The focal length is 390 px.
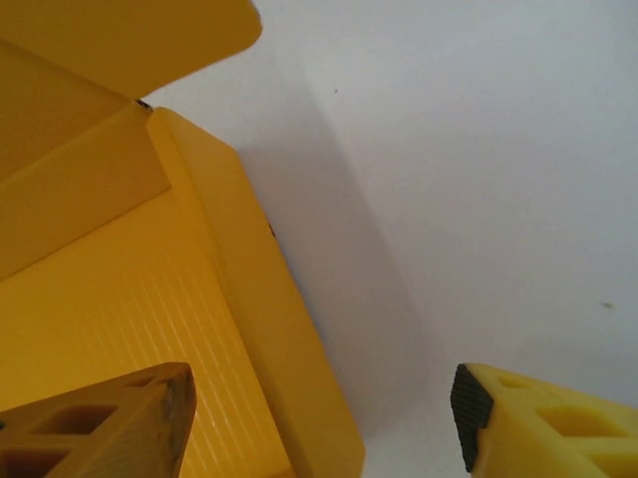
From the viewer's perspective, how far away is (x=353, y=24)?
0.413 feet

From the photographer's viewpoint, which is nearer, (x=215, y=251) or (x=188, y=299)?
(x=215, y=251)

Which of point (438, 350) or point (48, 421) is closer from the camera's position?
point (48, 421)

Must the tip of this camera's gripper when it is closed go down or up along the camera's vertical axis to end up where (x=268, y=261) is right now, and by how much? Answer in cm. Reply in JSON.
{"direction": "up", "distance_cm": 2.9}

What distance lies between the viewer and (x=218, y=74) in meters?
0.14

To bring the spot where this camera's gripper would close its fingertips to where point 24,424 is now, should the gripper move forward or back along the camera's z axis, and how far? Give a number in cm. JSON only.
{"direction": "back", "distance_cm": 2.9}

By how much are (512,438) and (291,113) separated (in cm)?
10.8

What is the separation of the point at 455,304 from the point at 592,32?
0.292 ft

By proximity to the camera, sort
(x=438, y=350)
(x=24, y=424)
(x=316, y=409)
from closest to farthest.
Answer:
(x=24, y=424)
(x=316, y=409)
(x=438, y=350)

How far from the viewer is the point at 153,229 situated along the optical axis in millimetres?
131

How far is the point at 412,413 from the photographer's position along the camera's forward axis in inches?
4.68

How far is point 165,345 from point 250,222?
5.7 centimetres

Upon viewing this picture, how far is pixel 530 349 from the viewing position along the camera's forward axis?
0.371 ft

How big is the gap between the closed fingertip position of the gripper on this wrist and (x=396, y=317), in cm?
3.7

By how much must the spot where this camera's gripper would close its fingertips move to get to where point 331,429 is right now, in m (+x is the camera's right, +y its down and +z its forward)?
(0.002, 0.012, 0.002)

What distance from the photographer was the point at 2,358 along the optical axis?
14.3cm

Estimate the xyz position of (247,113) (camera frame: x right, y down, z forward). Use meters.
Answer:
(-0.025, -0.043, 0.132)

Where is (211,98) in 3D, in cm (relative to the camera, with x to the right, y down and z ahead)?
(-3.8, -4.9, 13.5)

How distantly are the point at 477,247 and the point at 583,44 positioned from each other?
67 millimetres

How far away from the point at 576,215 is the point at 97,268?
0.510 ft

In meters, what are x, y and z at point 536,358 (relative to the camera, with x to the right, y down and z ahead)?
(0.063, 0.035, 0.113)

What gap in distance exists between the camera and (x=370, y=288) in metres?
0.12

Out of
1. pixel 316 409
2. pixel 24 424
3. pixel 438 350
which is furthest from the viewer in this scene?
pixel 438 350

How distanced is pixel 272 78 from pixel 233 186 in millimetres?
48

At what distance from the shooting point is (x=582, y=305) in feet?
0.36

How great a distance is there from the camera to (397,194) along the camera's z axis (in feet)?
0.40

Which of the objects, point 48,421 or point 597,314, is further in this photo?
point 597,314
